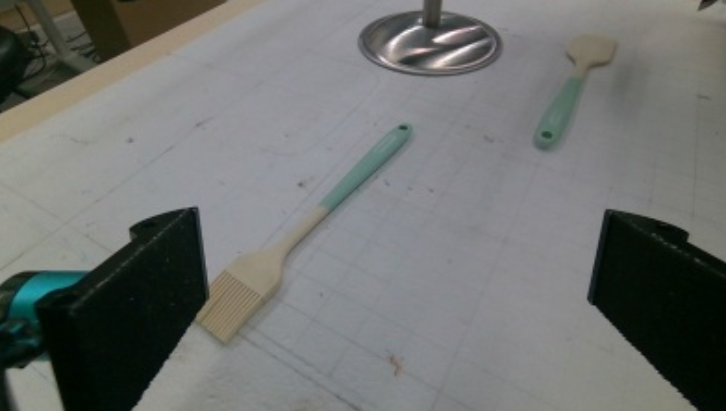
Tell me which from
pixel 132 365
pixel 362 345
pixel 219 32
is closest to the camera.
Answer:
pixel 132 365

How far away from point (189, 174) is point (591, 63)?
0.37 meters

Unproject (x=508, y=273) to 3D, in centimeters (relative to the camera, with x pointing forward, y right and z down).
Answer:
(22.8, 8.2, 3.8)

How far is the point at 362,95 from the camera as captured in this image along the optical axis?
35.5cm

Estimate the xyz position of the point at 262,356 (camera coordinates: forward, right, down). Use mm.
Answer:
(198, -50, 75)

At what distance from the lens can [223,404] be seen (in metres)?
0.18

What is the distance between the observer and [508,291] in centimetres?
22.0

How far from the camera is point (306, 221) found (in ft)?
0.83

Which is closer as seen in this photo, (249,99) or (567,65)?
(249,99)

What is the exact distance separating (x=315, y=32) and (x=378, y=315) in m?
0.35

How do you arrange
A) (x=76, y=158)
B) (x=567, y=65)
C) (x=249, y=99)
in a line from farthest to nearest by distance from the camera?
(x=567, y=65) > (x=249, y=99) > (x=76, y=158)

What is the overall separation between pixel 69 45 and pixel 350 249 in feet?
6.82

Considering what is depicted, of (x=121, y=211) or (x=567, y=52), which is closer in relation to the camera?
(x=121, y=211)

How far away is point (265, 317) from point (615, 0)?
546mm

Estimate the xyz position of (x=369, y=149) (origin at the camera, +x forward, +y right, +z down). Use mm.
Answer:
(305, 5, -43)

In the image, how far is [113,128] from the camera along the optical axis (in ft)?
1.09

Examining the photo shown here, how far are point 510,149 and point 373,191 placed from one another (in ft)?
0.37

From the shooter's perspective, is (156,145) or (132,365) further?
(156,145)

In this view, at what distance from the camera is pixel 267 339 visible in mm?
204

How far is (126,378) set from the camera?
6.6cm

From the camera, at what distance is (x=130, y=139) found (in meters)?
0.32

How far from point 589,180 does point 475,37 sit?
212mm

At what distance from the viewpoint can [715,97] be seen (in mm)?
341
